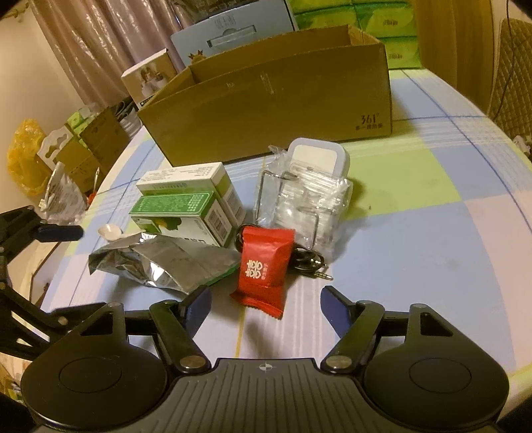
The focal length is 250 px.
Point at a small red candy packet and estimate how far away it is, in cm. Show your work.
Pixel: (266, 250)
Edge pixels: (256, 307), (268, 228)
Size in pixels = √((268 − 256)² + (307 − 228)²) = 80 px
Physical size ≈ 6.5 cm
Distance = focal length × physical size ÷ size in pixels = 250 × 6.5 ÷ 80 = 20.3 cm
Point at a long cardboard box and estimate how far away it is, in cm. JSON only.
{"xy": [315, 83], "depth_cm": 24.4}
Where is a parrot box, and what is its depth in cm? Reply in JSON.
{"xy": [193, 217], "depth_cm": 22.2}
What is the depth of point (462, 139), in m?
0.240
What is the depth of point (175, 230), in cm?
25.1
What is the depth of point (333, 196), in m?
0.208
